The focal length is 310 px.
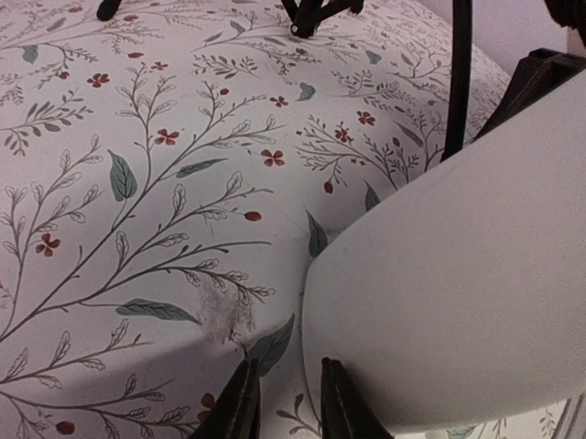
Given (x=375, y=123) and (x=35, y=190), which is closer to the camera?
(x=35, y=190)

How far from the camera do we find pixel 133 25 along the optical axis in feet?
0.720

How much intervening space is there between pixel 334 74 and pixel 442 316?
23.5cm

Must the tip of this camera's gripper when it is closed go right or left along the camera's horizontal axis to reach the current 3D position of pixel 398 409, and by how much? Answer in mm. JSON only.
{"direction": "right", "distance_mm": 31}

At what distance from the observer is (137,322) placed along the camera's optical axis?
11.1 centimetres

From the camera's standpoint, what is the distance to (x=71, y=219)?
123 mm

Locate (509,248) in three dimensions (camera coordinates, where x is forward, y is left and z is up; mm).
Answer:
(53, -45, -7)

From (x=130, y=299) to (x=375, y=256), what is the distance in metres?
0.098

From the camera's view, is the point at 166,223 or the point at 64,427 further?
the point at 166,223

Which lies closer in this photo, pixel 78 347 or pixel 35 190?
pixel 78 347

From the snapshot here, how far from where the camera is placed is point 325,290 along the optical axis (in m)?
0.119

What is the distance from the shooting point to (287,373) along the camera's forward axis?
0.387ft

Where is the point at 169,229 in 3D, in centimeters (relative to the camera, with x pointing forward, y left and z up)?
(13.7, 5.5, -0.6)

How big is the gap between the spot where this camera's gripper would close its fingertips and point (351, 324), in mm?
26

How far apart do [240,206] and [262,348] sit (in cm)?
7.0

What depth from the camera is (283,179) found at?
0.171 m

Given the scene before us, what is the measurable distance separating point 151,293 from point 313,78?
0.201 metres

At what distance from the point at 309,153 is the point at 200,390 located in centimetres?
14.2

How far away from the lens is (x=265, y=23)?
0.274 metres

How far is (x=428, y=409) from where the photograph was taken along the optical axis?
66mm

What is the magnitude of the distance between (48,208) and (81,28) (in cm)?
19.6

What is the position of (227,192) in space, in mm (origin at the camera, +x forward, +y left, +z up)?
(156, 32, 12)

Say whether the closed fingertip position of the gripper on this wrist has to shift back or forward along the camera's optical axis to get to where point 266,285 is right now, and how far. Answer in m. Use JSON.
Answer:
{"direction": "forward", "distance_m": 0.043}

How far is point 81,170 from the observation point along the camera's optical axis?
13.7 cm

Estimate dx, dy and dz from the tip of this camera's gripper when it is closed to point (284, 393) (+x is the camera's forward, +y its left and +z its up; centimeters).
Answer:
(1.9, 0.3, -2.1)

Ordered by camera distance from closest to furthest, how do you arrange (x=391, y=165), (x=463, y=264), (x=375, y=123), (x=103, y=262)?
(x=463, y=264) → (x=103, y=262) → (x=391, y=165) → (x=375, y=123)

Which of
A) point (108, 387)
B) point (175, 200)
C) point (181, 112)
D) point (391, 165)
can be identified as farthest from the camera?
point (391, 165)
